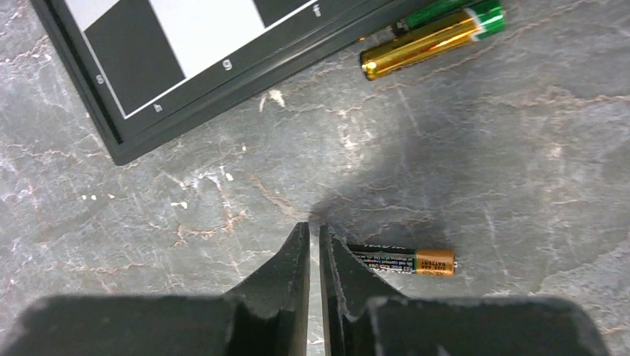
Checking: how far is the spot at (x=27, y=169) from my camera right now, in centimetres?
21.4 cm

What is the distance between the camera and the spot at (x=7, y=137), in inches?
8.4 in

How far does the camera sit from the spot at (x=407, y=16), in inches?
4.4 in

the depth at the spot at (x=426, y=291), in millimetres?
143 mm

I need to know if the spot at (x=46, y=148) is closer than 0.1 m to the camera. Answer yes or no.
no

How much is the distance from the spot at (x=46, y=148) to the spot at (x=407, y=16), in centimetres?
19.7 cm

